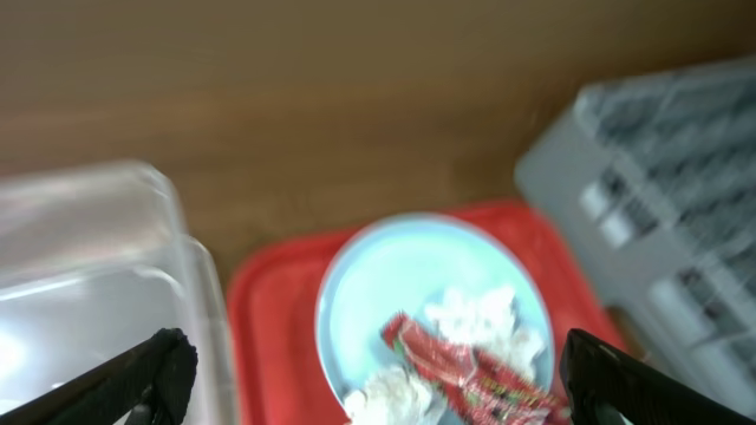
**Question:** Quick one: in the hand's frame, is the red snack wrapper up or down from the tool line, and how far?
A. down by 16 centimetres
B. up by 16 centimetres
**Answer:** A. down by 16 centimetres

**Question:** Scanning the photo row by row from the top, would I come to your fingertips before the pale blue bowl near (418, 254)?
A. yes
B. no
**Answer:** B. no

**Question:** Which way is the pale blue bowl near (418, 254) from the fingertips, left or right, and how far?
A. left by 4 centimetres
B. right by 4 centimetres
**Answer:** B. right by 4 centimetres

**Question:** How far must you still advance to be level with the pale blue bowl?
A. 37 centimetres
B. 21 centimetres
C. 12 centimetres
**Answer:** B. 21 centimetres

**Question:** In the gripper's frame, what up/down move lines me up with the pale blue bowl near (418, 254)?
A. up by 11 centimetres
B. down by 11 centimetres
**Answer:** B. down by 11 centimetres

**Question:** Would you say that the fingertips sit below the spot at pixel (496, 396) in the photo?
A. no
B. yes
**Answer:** A. no

